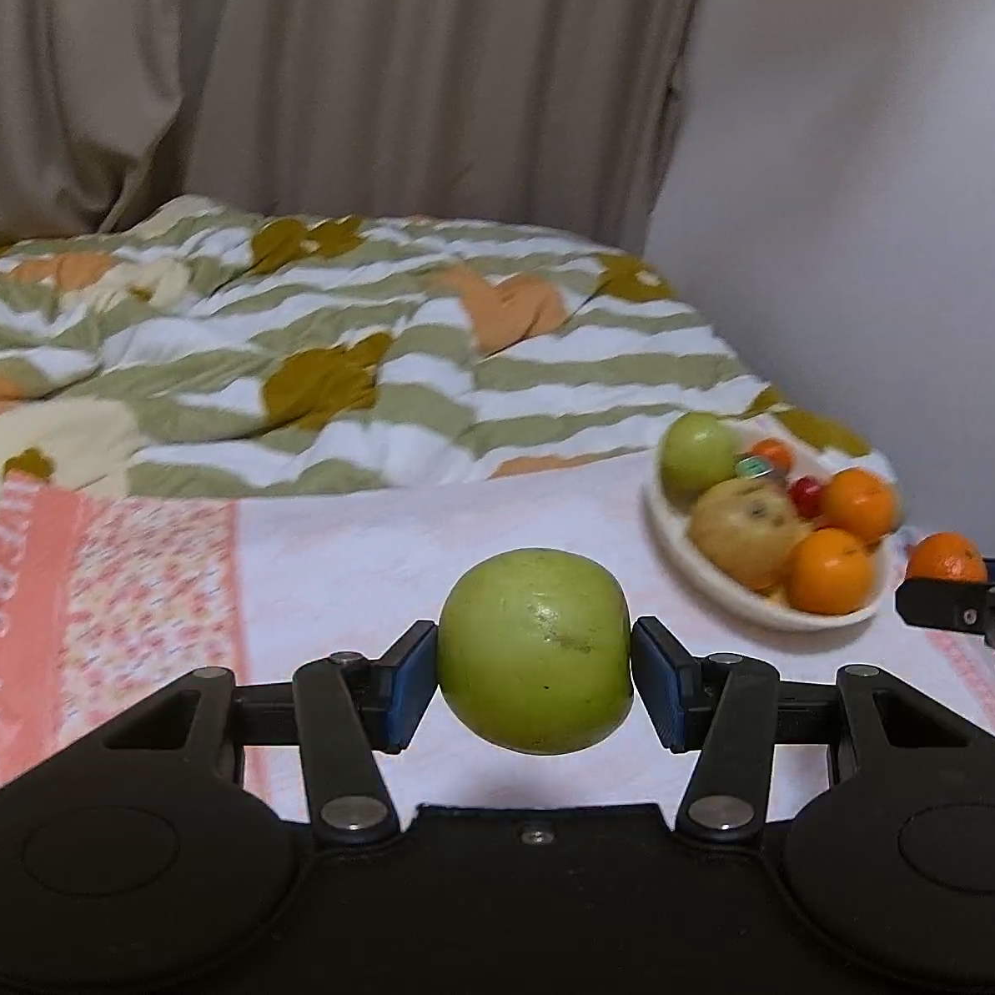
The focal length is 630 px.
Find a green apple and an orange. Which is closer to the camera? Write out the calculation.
Green apple: at (535, 627), depth ≈ 12.9 cm
Orange: at (831, 575), depth ≈ 35.7 cm
Depths: 12.9 < 35.7
Closer: green apple
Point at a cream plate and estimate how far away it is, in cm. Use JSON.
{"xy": [748, 605], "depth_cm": 35.1}
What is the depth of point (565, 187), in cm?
144.6
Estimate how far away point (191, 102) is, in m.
0.92
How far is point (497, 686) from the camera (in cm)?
12.7
